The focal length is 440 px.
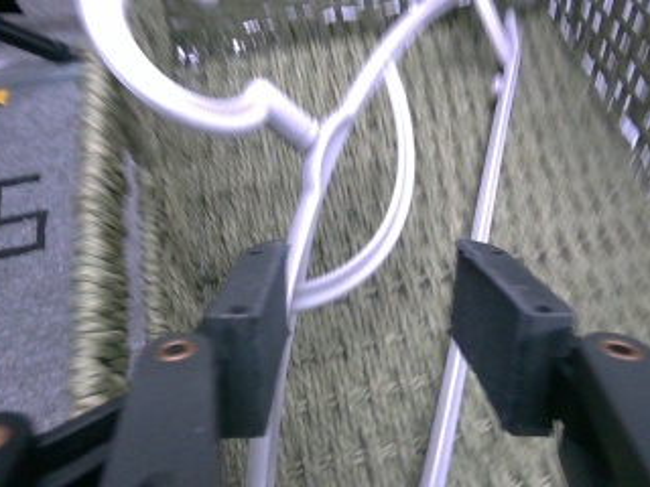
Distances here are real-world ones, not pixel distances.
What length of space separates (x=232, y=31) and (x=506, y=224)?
20.1 centimetres

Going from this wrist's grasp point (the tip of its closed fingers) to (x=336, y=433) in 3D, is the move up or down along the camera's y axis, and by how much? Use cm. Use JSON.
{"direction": "down", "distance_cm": 7.4}

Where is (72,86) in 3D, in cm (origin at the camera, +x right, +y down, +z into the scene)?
(-64.0, -39.9, 112.7)

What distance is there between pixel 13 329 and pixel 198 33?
85.7 cm

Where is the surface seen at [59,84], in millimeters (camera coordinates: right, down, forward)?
(-670, -404, 1125)

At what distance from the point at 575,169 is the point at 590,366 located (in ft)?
0.708

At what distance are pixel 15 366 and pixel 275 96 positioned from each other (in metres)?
0.944

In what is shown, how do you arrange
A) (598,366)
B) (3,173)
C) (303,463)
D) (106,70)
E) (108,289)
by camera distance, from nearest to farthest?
(598,366) → (108,289) → (106,70) → (303,463) → (3,173)

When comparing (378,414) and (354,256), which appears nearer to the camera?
(378,414)

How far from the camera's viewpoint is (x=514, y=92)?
0.871 feet

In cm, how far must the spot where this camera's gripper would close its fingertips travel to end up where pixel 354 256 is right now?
10.7

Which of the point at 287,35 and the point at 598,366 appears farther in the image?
the point at 287,35

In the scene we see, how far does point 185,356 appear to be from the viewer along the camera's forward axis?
0.222 feet

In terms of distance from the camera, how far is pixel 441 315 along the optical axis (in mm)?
210

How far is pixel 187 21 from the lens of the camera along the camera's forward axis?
0.263 metres

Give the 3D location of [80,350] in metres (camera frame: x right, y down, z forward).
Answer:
(-0.048, 0.021, 0.088)

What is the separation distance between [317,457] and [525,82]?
244 millimetres

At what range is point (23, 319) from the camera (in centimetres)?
88.2

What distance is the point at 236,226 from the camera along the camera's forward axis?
0.226 m

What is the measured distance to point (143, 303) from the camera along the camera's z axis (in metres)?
0.138

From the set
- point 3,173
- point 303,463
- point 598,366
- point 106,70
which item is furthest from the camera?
point 3,173

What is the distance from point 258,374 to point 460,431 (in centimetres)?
14.4

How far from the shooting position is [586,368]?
2.45 inches

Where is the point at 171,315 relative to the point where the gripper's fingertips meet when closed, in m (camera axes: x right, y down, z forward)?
(-0.065, 0.017, 0.038)

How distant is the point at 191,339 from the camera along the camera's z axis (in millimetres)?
71

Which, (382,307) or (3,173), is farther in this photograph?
(3,173)

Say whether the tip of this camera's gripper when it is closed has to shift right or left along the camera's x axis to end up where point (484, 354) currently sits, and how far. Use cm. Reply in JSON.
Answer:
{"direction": "right", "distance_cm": 1.8}
